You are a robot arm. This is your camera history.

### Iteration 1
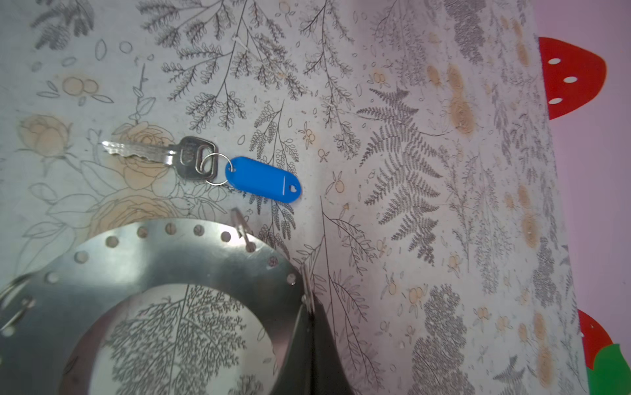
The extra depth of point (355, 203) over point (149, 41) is 2 in.

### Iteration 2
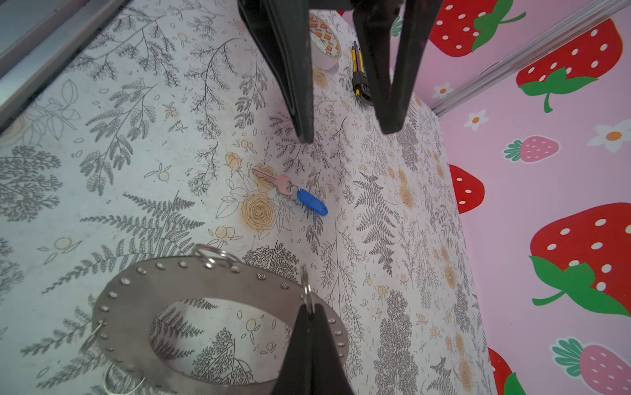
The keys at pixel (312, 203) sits 11 in from the camera.

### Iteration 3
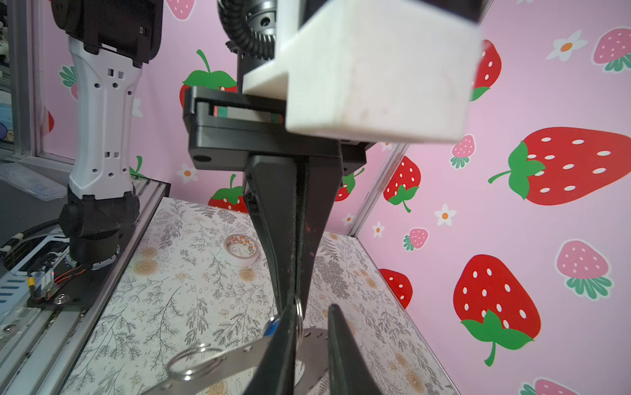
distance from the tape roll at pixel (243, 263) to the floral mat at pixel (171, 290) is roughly 6 in

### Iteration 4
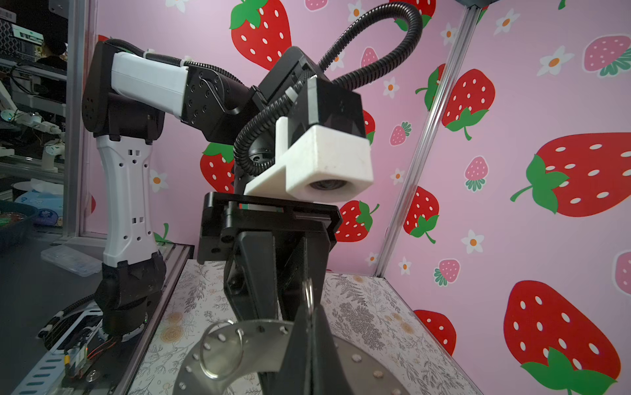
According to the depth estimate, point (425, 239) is 30 in from the camera.
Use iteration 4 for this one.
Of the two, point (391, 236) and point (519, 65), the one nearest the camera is point (519, 65).
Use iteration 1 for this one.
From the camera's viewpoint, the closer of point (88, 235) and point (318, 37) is point (88, 235).
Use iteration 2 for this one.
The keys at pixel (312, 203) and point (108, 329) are 8 in apart.
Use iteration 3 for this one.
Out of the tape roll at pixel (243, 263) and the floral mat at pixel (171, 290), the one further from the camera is the tape roll.
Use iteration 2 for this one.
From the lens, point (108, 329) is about 5 in away.
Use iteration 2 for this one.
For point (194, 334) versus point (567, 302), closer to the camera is point (194, 334).
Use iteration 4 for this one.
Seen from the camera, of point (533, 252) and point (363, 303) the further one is point (363, 303).
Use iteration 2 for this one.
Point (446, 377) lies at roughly 13 in from the camera.
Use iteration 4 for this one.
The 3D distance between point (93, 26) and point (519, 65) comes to 43 in.
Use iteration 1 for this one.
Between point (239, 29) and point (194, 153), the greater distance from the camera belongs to point (239, 29).
